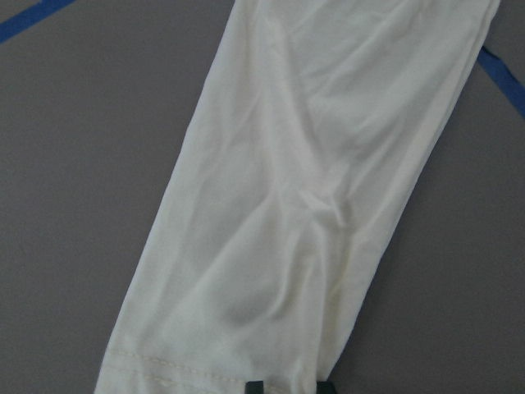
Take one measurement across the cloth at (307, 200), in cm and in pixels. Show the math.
True size ≈ 10.0 cm
Edge pixels: (181, 153), (392, 232)
Apparent size = √((392 − 181)² + (232 − 153)²) = 225 px
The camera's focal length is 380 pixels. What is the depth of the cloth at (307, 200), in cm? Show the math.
Distance from the camera = focal length × true size ÷ apparent size = 380 × 10.0 ÷ 225 = 16.9 cm
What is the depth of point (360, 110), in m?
0.17
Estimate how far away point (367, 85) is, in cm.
17.6
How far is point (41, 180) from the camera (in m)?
0.18
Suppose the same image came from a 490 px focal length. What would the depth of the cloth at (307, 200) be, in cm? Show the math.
Distance from the camera = focal length × true size ÷ apparent size = 490 × 10.0 ÷ 225 = 21.8 cm
